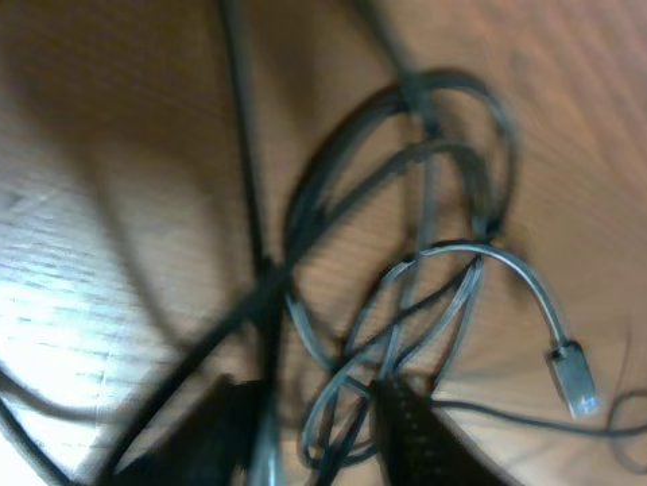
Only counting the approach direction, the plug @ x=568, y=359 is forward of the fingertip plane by 15 cm.
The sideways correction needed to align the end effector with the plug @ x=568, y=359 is 17 cm right.
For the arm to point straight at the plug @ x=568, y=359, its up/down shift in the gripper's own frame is 12 cm down.
